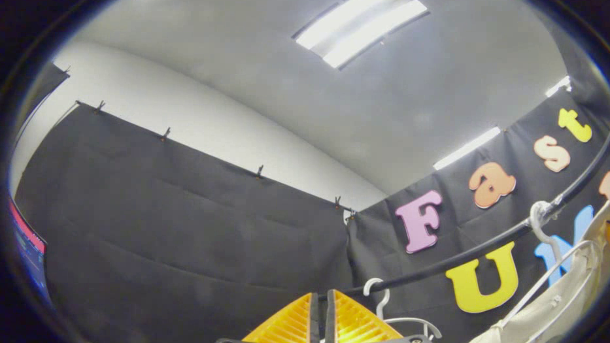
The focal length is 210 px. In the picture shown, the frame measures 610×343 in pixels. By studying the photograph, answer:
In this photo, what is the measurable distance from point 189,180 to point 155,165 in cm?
18.8

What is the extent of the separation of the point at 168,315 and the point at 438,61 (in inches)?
105.83

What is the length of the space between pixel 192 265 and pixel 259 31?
6.349 ft

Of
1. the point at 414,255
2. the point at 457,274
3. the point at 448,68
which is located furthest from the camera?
the point at 448,68

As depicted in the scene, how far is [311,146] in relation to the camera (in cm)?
222.7

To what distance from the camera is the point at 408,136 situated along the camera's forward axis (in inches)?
86.60

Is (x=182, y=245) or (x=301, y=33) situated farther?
(x=301, y=33)

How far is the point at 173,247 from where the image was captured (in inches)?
24.29

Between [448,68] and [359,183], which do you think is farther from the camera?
[359,183]

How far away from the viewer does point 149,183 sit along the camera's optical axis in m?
0.71

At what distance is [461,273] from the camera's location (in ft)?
1.92

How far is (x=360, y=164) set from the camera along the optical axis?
8.615 feet

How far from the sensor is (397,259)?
2.951 ft

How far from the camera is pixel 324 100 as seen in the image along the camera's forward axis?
6.473 ft

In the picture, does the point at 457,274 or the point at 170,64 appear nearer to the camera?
the point at 457,274

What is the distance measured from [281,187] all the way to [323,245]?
459 millimetres

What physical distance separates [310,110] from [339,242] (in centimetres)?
150.8

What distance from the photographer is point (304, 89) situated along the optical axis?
1884 millimetres

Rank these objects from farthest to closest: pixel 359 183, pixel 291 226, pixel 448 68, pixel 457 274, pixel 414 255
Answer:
pixel 359 183, pixel 448 68, pixel 291 226, pixel 414 255, pixel 457 274

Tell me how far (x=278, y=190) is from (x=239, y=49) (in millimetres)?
1502

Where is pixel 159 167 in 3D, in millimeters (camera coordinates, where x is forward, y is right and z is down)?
(791, -668, -33)

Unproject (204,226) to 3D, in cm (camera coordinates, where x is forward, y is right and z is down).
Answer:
(76.8, -41.8, 24.9)

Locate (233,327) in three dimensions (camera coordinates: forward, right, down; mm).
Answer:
(512, -272, 621)
